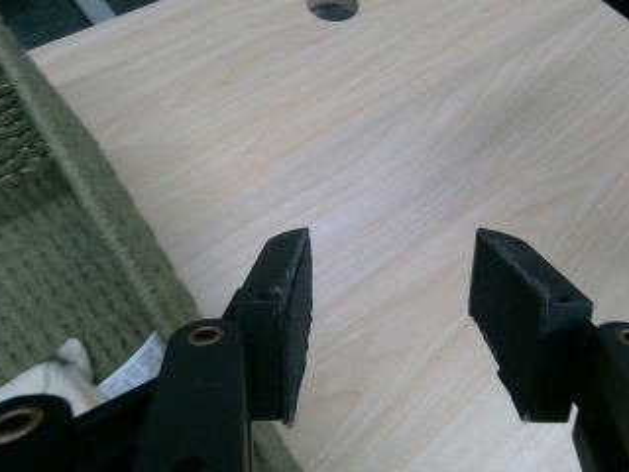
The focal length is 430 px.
[request] Check whether the distance from the camera to point (529, 433) is below 50 cm.
[reply] yes
[request] What's the camera depth reading for point (272, 256)? Give it in cm.
[reply] about 9.0 cm
[request] Give me the direct distance from point (270, 227) to point (262, 71). Give it in cm.
[reply] about 14.4 cm
[request] what depth is point (262, 71) at
Give it in cm.
[reply] about 36.1 cm
[request] Check which of point (54, 18) and point (339, 455) is farther from the camera.
[reply] point (54, 18)
[request] Give me the depth of point (270, 227). Give it in cm.
[reply] about 30.1 cm
[request] Find the depth of point (266, 374). Give it in cm.
[reply] about 7.6 cm
[request] What's the distance between point (266, 374) and point (529, 433)? Give it in cm.
[reply] about 23.9 cm
